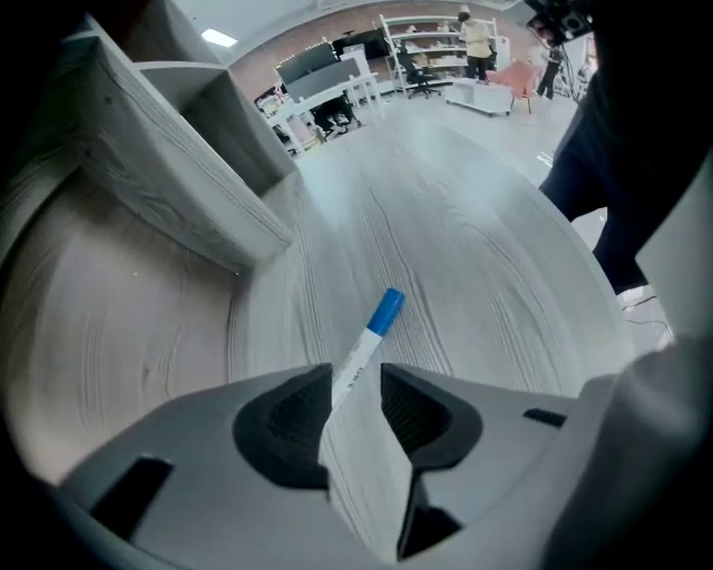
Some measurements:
Operator: What is the distance between the camera and the point at 224,157? Round it. Reply in plain English.
Robot: Roughly 27 cm.
Operator: The point at 304,156 and the point at 286,177: distance? Round it. Reply in plain English.
Robot: 9 cm or so.
Operator: Based on this photo, what's the distance between the point at 287,168 and the point at 224,157? Round it. Reply in plain English.
Robot: Approximately 16 cm.
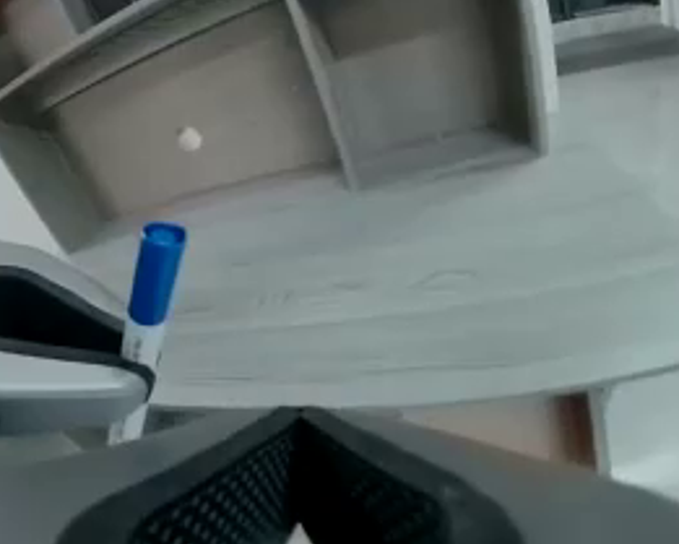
Operator: What is the distance between the camera and the grey wood desk @ 453,282? Round it. Reply in plain English.
Robot: Roughly 37 cm.
Operator: The grey wood desk @ 453,282 and the point at 378,488: distance? Round it. Reply in plain English.
Robot: 31 cm or so.
Operator: Based on this photo, what's the distance between the point at 513,373 and the point at 173,389? Round it. Reply in plain English.
Robot: Approximately 29 cm.
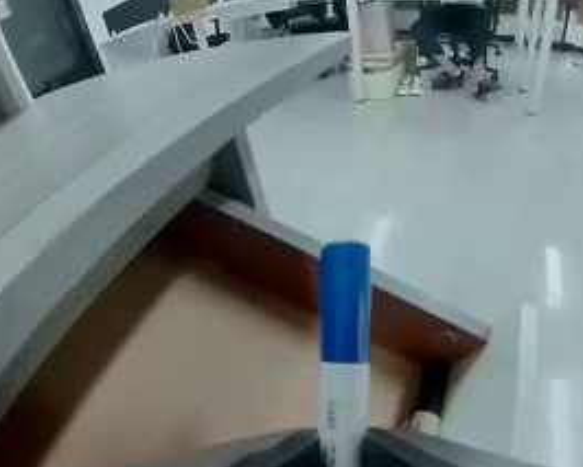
Operator: What is the distance between the camera and the slim cylindrical marker @ 340,371? Round it. Reply in plain English.
Robot: Roughly 10 cm.
Operator: The slim cylindrical marker @ 340,371 and the point at 299,327: distance? Round it. Reply in plain English.
Robot: 9 cm or so.
Operator: Based on this photo, what's the distance between the point at 485,213 and the point at 513,207? Round it. Reply in plain English.
Robot: Approximately 13 cm.
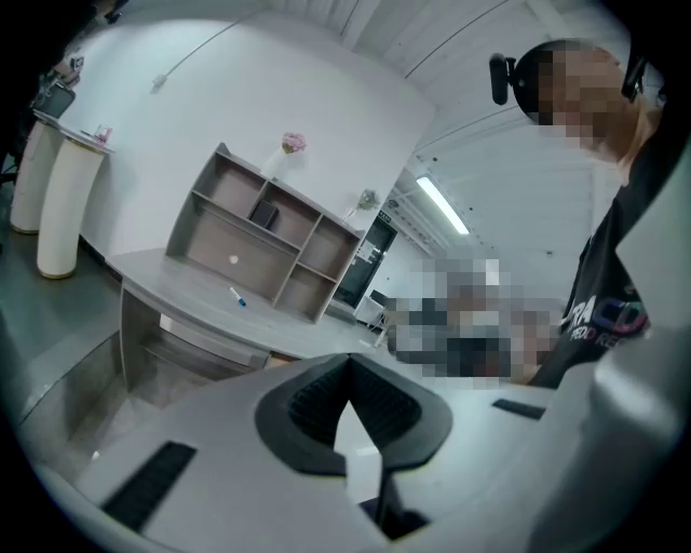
Operator: What is the distance between the camera and the point at 278,152? Round it. Reply in plain English.
Robot: Roughly 61 cm.
Operator: The point at 432,197 and the point at 330,238: distance? Round it. Reply in plain English.
Robot: 145 cm or so.
Operator: Based on this photo, what's the distance between the point at 295,296 and the point at 278,152? Round it. Reply in plain English.
Robot: Approximately 73 cm.
